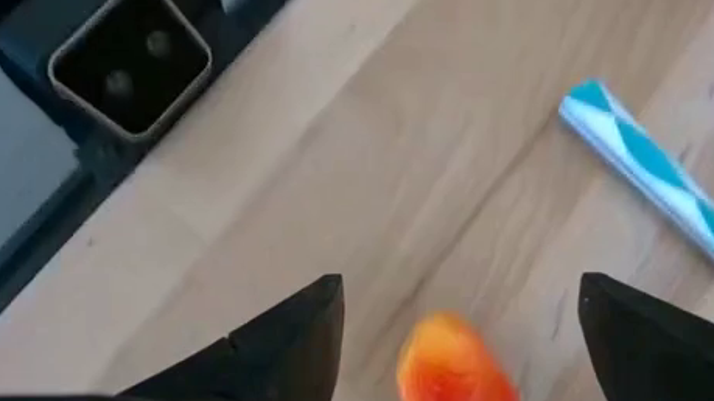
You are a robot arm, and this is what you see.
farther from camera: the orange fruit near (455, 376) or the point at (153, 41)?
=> the point at (153, 41)
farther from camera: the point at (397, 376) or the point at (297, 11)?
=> the point at (297, 11)
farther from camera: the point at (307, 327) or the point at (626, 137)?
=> the point at (626, 137)
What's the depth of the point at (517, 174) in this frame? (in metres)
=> about 0.165 metres
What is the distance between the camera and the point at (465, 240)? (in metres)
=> about 0.161 metres
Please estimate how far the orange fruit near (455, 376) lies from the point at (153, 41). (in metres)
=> about 0.140 metres
